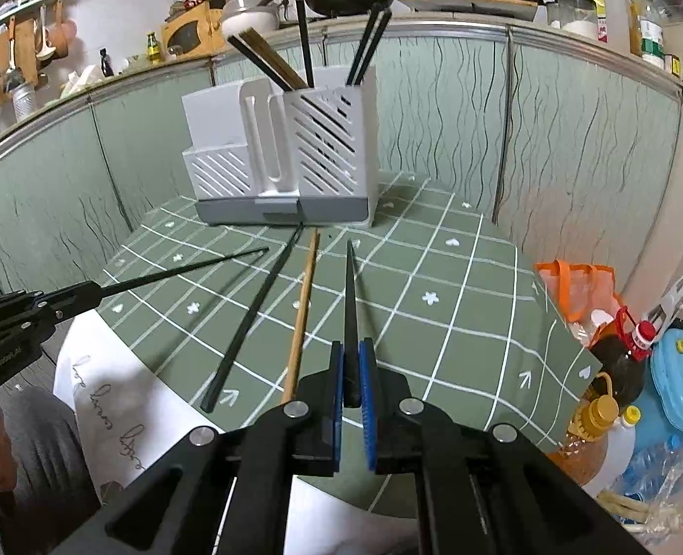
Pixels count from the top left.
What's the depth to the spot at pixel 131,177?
27.3 in
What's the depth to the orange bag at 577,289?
20.0 in
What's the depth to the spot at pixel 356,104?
10.0 in
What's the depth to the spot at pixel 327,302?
10.2 in
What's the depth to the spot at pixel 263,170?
13.1 in
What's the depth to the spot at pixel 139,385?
7.8 in
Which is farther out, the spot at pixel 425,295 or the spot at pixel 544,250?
the spot at pixel 544,250
